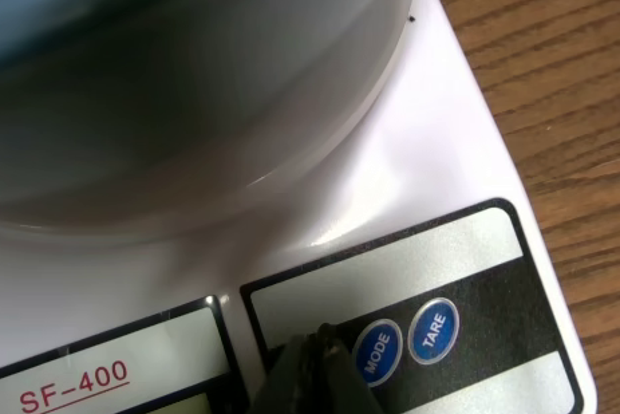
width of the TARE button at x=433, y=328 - 1.2 centimetres.
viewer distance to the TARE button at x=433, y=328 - 10.0 centimetres.
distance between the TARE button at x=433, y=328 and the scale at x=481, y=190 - 3.5 centimetres.
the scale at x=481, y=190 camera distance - 10.6 centimetres.
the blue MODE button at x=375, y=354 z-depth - 9.9 centimetres.
